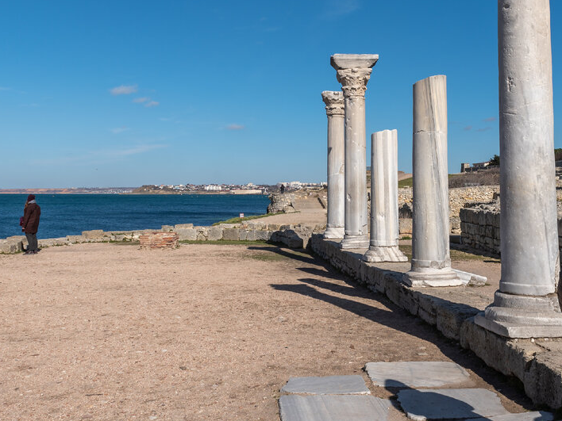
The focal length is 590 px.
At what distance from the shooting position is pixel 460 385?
5240 mm

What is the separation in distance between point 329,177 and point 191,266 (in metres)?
4.41

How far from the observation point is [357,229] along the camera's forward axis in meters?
13.8

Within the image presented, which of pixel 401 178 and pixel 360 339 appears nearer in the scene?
pixel 360 339

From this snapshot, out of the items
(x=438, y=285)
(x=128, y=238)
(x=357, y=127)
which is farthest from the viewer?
(x=128, y=238)

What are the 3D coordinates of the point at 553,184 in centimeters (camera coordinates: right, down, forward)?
(260, -24, 540)

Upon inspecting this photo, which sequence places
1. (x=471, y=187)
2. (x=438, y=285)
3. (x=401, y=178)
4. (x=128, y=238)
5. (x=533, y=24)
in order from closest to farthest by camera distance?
(x=533, y=24)
(x=438, y=285)
(x=128, y=238)
(x=471, y=187)
(x=401, y=178)

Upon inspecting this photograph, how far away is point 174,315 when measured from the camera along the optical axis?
353 inches

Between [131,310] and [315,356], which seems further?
[131,310]

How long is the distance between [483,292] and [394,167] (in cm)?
407

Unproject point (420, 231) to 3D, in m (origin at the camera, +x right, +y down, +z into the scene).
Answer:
(2.05, 0.32, 8.59)

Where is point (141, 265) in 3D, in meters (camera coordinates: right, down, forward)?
(-3.31, 1.30, 15.06)

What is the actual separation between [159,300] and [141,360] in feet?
12.1

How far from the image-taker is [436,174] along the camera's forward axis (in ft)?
27.3

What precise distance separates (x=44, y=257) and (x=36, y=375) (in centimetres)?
1180

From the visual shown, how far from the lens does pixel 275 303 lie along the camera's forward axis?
967 centimetres

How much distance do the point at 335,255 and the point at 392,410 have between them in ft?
31.2

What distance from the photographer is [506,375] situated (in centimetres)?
527

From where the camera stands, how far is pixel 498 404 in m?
4.67

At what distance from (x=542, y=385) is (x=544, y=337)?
0.81 metres

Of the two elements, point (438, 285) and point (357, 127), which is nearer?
point (438, 285)

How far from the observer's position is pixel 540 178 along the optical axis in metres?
5.32

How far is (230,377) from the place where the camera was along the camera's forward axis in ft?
19.2
